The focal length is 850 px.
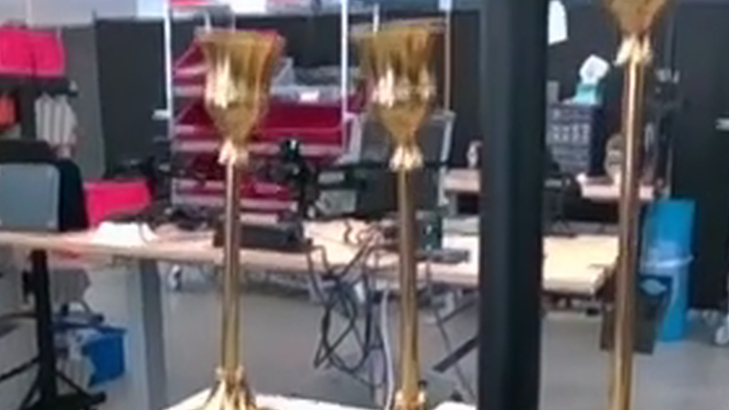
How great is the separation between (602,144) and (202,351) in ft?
7.80

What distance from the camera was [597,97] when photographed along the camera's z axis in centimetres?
462.6

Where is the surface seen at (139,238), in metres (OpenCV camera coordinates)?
(-0.604, 0.098, 2.331)

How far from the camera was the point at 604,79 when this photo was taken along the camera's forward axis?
15.153 feet

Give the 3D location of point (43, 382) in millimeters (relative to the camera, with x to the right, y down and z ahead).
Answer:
(-1082, 603, 2855)

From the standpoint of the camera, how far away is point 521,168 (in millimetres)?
76

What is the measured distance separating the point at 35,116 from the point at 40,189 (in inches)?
15.24

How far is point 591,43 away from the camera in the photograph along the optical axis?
15.299ft

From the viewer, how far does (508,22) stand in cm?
7.4

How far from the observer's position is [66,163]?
2.46 m

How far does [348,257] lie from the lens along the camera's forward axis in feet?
6.82

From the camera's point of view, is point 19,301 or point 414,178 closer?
point 414,178

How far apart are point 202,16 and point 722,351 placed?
3579 millimetres

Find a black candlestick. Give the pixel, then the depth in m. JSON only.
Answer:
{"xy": [510, 178], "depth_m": 0.076}

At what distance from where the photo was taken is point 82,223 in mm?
2500

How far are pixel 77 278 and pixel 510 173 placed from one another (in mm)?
3162
